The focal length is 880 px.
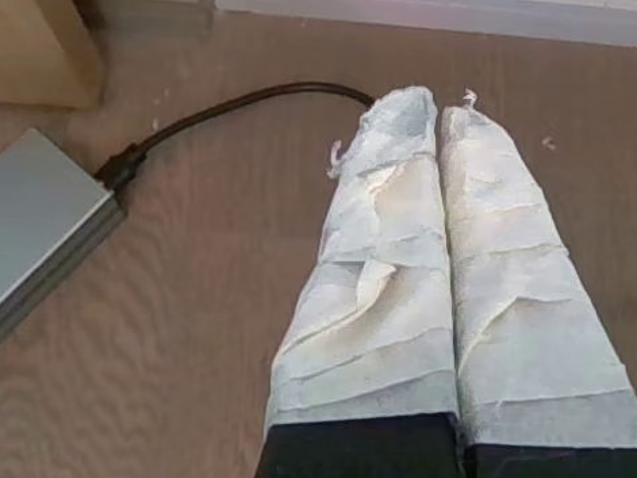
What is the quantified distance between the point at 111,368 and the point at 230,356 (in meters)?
0.10

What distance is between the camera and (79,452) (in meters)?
0.72

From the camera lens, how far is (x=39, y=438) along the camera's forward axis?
0.72 m

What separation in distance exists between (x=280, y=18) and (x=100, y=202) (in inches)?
10.48

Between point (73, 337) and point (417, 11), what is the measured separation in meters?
0.43

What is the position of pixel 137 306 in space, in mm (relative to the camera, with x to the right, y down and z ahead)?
(-153, 56, 758)

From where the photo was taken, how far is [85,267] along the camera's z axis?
0.77 m

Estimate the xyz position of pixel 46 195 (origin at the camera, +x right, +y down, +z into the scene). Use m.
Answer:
(-0.225, -0.037, 0.736)

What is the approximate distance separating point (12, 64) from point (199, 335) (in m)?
0.28

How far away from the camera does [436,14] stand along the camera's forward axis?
82.4cm

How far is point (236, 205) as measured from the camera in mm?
787

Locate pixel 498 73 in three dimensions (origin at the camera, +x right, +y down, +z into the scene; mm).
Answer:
(174, -158, 822)

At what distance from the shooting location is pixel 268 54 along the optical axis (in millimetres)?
839

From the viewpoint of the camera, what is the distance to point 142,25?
0.84 m

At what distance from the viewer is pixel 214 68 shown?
83.7 centimetres

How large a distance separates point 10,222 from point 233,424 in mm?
246

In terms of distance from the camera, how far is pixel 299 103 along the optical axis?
0.82 metres
